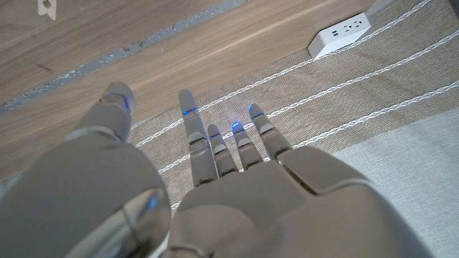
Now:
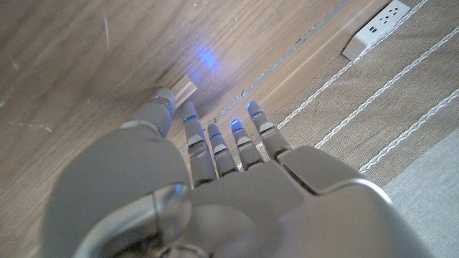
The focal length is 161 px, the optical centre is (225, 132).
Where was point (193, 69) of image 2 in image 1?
out of view
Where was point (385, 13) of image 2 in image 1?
[349, 23]
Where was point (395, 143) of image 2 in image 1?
[315, 140]
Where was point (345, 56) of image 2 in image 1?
[308, 52]
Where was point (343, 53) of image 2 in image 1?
[308, 48]
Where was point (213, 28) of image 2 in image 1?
out of view
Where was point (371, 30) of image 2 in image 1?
[333, 33]
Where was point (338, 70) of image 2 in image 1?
[299, 63]
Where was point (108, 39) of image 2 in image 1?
out of view
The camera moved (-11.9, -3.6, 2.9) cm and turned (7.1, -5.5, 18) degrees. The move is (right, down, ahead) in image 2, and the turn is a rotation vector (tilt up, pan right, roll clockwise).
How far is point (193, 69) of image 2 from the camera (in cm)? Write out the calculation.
Same point in image 1: out of view, so can't triangulate
Depth by eye ≈ 14.4 cm
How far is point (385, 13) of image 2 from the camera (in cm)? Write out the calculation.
Same point in image 1: (349, 23)
Lens distortion: small, but non-square pixels can throw off triangulation
Depth by eye ≈ 40.3 cm
